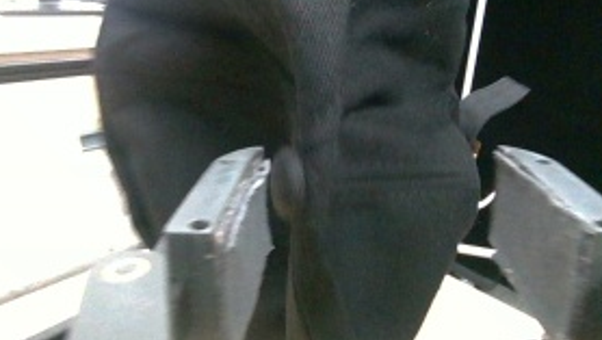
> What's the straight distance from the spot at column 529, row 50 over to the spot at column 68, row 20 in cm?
Roughly 134 cm in a straight line.
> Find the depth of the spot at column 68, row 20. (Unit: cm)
It's about 148 cm away.
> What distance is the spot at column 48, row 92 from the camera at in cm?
The depth is 139 cm.
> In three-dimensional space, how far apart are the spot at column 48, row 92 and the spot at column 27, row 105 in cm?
Around 7 cm.
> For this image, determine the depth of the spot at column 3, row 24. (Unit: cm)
Estimated at 133 cm.
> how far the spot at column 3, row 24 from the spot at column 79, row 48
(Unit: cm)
28 cm
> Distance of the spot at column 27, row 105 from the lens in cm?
The spot at column 27, row 105 sits about 136 cm away.
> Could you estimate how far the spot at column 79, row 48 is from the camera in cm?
That's 123 cm.
